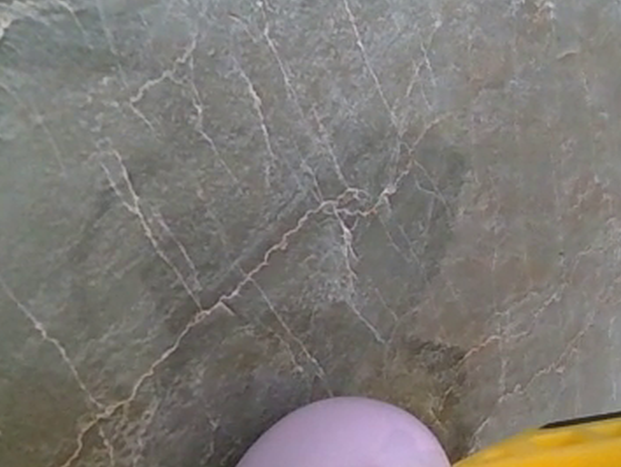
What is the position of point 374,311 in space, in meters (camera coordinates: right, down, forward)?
(0.011, 0.014, 0.122)

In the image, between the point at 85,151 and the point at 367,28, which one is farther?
the point at 367,28

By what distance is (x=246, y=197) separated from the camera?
0.327 feet

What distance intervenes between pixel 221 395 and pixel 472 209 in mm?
70

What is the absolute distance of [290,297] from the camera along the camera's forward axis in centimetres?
10.7

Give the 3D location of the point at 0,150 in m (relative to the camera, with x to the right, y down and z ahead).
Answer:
(-0.034, -0.009, 0.075)

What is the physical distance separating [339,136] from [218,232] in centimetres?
2.9

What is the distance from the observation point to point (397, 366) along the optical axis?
12.7 centimetres

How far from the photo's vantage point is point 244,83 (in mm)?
99

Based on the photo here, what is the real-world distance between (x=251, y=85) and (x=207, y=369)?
0.133 feet

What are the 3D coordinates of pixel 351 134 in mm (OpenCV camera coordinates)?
(7, -16, 115)

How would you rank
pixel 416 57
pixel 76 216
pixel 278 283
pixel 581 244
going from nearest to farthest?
pixel 76 216
pixel 278 283
pixel 416 57
pixel 581 244

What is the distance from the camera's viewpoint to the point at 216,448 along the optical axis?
0.319 ft

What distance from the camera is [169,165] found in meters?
0.090

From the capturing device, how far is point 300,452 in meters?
0.090

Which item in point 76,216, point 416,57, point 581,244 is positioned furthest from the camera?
point 581,244

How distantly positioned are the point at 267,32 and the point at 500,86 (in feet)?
0.214

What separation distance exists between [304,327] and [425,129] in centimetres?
4.5

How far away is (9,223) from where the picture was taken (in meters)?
0.076

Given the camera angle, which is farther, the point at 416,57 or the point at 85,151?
the point at 416,57

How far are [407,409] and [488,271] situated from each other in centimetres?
3.7

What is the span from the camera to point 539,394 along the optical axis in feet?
0.556
